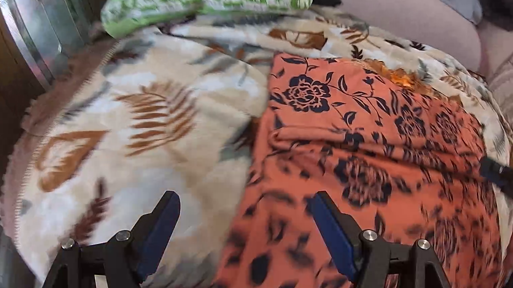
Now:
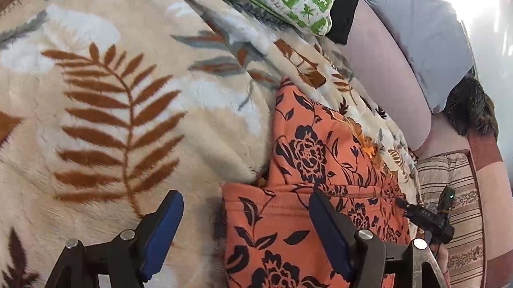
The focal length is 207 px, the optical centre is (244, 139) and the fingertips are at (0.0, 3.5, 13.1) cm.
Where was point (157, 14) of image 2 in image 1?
[175, 55]
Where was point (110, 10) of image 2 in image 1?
[145, 66]
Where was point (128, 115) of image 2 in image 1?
[167, 110]
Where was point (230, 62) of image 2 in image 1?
[227, 61]
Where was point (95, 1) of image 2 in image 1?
[135, 64]
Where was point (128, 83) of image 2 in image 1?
[165, 96]
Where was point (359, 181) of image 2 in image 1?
[381, 104]
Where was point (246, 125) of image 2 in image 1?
[246, 92]
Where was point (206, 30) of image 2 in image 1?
[206, 50]
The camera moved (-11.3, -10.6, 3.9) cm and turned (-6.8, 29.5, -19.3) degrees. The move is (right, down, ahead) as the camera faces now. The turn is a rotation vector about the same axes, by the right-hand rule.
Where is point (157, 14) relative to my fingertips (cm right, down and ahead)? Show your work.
In image 1: (175, 55)
Lens distortion: too large to triangulate
Depth ≈ 20.2 cm
Right of the camera ≈ -10.5 cm
Down from the camera ≈ -15.1 cm
From the fingertips = (right, down, depth) − fingertips = (-10.5, -15.1, 20.2) − (0.0, 3.5, 13.1) = (-10.5, -18.6, 7.1) cm
Between the fingers? no
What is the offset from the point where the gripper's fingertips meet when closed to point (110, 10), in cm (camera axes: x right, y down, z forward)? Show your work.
In image 1: (145, 66)
Lens distortion: too large to triangulate
Depth ≈ 16.6 cm
Right of the camera ≈ -15.5 cm
Down from the camera ≈ -14.8 cm
From the fingertips = (right, down, depth) − fingertips = (-15.5, -14.8, 16.6) − (0.0, 3.5, 13.1) = (-15.5, -18.3, 3.5) cm
Between the fingers? no
